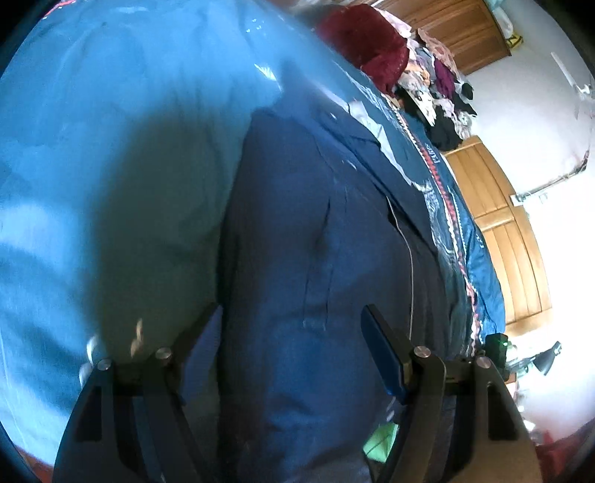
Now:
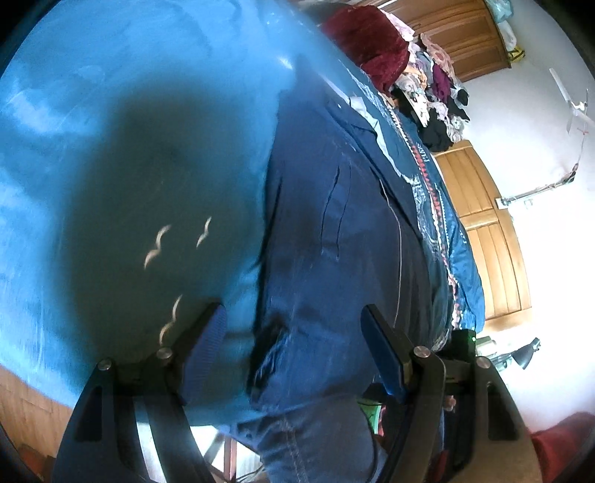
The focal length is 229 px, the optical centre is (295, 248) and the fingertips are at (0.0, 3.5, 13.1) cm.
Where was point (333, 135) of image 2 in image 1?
[325, 153]
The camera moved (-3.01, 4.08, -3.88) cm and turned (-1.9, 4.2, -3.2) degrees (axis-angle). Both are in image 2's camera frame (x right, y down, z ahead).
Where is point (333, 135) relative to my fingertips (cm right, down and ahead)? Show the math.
In image 1: (325, 153)
Lens distortion: too large to triangulate
Depth ~ 29.8 cm
Right of the camera ~ 5.4 cm
Down from the camera ~ -16.3 cm
Offset = (right, down, depth) - fingertips = (5.4, -16.3, 29.8) - (0.0, 3.5, 13.1) = (5.4, -19.8, 16.7) cm
Between the fingers? no
